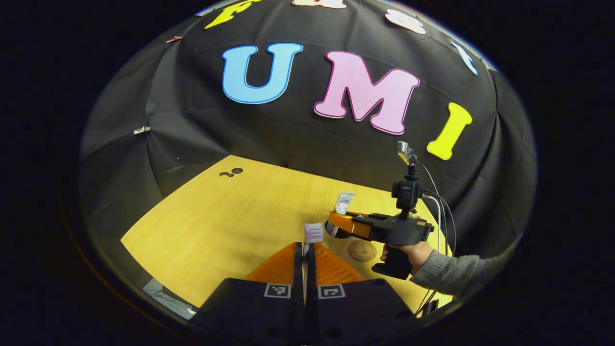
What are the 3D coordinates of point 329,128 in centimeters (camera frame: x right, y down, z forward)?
(8.6, -21.3, 55.6)

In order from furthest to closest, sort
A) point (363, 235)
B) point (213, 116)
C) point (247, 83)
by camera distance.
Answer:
point (213, 116)
point (247, 83)
point (363, 235)

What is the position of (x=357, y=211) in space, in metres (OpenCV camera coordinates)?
(0.189, 0.145, 0.543)

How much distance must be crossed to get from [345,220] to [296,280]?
0.727 feet

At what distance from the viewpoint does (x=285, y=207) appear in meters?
0.498

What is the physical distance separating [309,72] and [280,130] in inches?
11.39

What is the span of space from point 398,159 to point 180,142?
3.484ft

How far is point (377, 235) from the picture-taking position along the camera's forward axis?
198 mm

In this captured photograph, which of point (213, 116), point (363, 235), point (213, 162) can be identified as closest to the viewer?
point (363, 235)

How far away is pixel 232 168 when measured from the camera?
2.114 ft

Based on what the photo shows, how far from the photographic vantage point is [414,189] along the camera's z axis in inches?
8.25

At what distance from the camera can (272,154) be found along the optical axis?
68.8cm

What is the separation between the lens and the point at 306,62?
393 mm

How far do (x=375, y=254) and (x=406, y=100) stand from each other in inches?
24.19

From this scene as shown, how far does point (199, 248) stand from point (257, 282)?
35.1 cm

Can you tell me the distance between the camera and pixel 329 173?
696 mm

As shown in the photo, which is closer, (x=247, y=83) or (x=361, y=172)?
(x=247, y=83)

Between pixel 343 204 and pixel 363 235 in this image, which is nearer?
pixel 363 235

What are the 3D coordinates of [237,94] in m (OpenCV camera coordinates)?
(-0.277, -0.373, 0.483)

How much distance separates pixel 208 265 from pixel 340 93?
699 mm

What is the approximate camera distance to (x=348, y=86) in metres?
0.434

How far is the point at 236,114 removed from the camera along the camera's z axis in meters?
0.556

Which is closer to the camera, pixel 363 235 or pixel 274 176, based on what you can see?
pixel 363 235
